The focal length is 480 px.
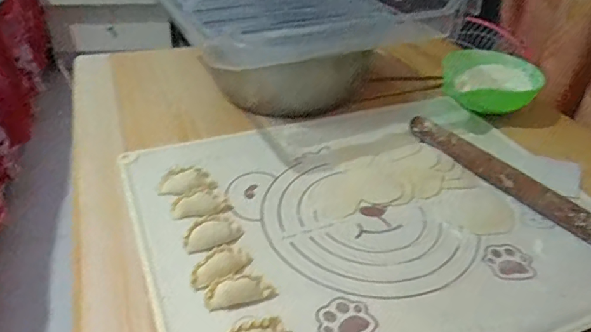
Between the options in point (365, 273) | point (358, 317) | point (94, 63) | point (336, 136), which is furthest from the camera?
point (94, 63)

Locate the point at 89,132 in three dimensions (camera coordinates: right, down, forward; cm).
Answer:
(-27.5, -4.5, 65.7)

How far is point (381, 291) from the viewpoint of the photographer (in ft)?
1.437

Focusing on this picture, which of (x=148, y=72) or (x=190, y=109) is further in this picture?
(x=148, y=72)

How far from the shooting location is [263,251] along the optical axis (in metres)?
0.474

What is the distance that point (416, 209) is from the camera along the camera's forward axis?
1.761 ft

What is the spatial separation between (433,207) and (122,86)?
51.1 cm

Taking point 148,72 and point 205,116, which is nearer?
point 205,116

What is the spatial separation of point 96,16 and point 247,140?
5.113ft

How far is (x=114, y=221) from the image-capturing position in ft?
1.662

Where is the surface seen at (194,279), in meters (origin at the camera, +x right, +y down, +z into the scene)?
(-0.090, 0.101, 0.432)

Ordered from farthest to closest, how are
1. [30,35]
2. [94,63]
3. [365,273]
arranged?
[30,35]
[94,63]
[365,273]

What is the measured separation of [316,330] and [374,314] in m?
0.054

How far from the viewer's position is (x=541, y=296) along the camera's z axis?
17.45 inches

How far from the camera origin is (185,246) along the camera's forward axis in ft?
1.539

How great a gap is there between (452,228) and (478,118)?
269mm

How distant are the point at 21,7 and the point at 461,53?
1461 millimetres

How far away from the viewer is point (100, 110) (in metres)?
0.700

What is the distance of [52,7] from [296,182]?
165.7 centimetres

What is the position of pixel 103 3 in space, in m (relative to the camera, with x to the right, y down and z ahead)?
(-0.721, -0.612, 1.860)

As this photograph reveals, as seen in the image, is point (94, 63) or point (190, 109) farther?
point (94, 63)

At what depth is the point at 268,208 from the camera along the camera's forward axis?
0.528 metres

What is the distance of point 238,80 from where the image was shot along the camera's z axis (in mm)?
672
